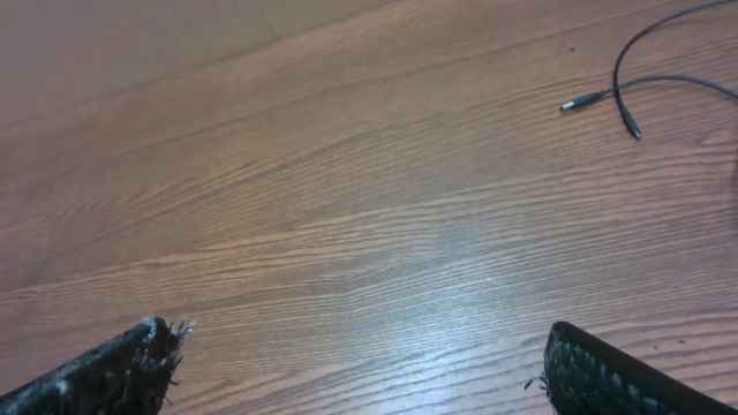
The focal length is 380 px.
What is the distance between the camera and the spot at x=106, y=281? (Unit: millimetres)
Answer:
I'd estimate 498 millimetres.
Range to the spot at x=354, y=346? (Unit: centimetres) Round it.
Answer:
38 centimetres from the camera.
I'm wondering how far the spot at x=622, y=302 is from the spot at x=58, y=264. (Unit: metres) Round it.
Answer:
Around 0.71 metres, point to point.
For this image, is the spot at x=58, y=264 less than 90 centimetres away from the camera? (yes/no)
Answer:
Yes.
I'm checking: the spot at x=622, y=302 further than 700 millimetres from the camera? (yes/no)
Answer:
No.
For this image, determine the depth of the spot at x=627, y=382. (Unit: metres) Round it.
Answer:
About 0.07 metres from the camera.
